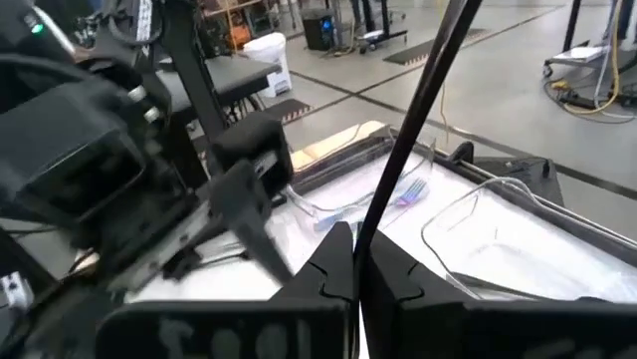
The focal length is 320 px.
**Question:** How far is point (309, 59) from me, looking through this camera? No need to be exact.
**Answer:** I'd say 4.7 m.

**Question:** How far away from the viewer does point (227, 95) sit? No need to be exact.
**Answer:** It's about 1.0 m away.

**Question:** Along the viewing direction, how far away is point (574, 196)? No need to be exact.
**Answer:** About 1.6 m from the camera.

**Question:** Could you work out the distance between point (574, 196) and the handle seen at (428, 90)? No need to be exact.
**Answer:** Best guess: 2.0 m.

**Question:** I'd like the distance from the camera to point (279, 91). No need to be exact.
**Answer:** The depth is 3.7 m.

